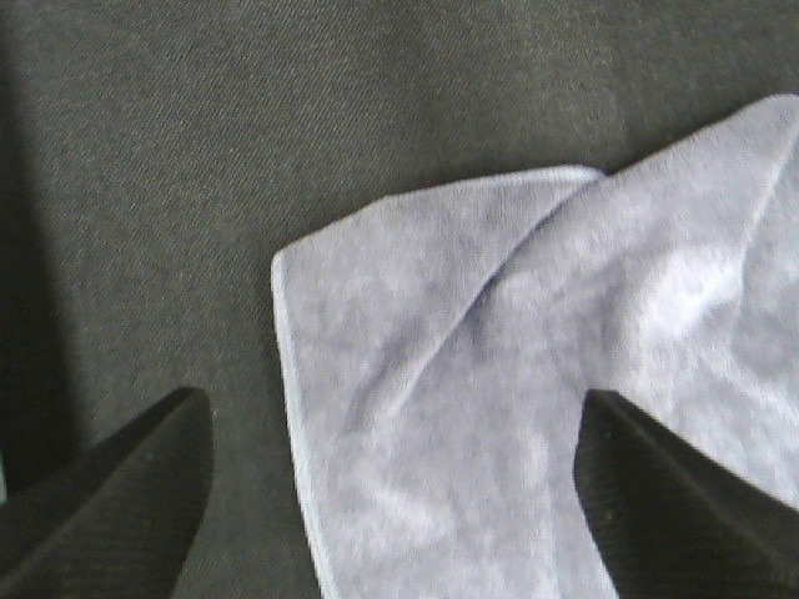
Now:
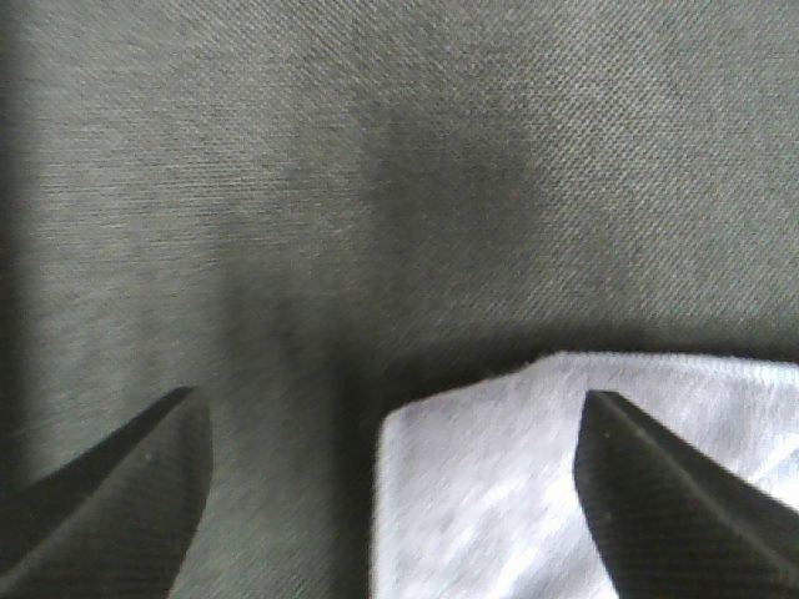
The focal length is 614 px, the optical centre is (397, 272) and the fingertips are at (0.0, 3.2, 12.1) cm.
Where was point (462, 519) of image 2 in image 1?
[333, 306]
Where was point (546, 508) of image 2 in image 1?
[391, 293]
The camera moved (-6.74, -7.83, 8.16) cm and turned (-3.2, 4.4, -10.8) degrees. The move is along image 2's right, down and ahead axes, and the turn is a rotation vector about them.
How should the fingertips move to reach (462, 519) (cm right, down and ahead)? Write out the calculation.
In image 1: (333, 306)
Lens distortion: small
Without the rotation = (333, 306) rotated by (3.2, -4.4, 10.8) degrees = (283, 255)
Shift in y = 255 - 519 = -264 px
Pixels from centre = 255 - 272 = -17 px
Depth = (focal length * move down - pixels from centre * move ahead) / shift = (614 * (-7.83) - (-17) * 8.16) / (-264) = (-4807.62 - (-138.72)) / (-264) = -4668.9 / (-264) = 17.7 cm
Right of the camera = (x - centre x) * depth / focal length = (462 - 397) * 17.7 / 614 = 1.9 cm
Down from the camera = (y - centre y) * depth / focal length = (519 - 272) * 17.7 / 614 = 7.1 cm
Offset = (right, down, depth) - fingertips = (1.9, 7.1, 17.7) - (0.0, 3.2, 12.1) = (1.9, 3.9, 5.6) cm
Would the fingertips close on that exact spot? no
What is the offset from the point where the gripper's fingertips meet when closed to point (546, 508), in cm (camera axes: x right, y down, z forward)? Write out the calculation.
In image 1: (391, 293)
Lens distortion: small
Without the rotation = (391, 293) rotated by (3.2, -4.4, 10.8) degrees = (343, 253)
Shift in y = 253 - 508 = -255 px
Pixels from centre = 253 - 272 = -19 px
Depth = (focal length * move down - pixels from centre * move ahead) / shift = (614 * (-7.83) - (-19) * 8.16) / (-255) = (-4807.62 - (-155.04)) / (-255) = -4652.58 / (-255) = 18.2 cm
Right of the camera = (x - centre x) * depth / focal length = (546 - 397) * 18.2 / 614 = 4.4 cm
Down from the camera = (y - centre y) * depth / focal length = (508 - 272) * 18.2 / 614 = 7.0 cm
Offset = (right, down, depth) - fingertips = (4.4, 7.0, 18.2) - (0.0, 3.2, 12.1) = (4.4, 3.8, 6.1) cm
Would the fingertips close on that exact spot? no
